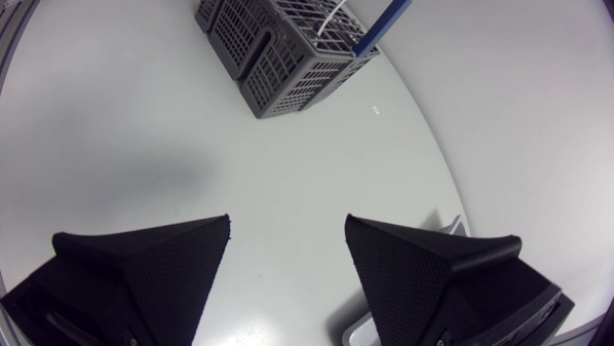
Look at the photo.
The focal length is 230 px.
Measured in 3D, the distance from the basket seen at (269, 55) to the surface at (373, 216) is 25.5 centimetres.
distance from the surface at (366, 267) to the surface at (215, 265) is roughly 6.5 centimetres
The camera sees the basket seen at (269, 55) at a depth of 21.5 centimetres.
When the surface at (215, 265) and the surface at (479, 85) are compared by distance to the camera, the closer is the surface at (215, 265).
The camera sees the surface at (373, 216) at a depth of 32.8 centimetres.
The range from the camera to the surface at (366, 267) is 8.9 centimetres.
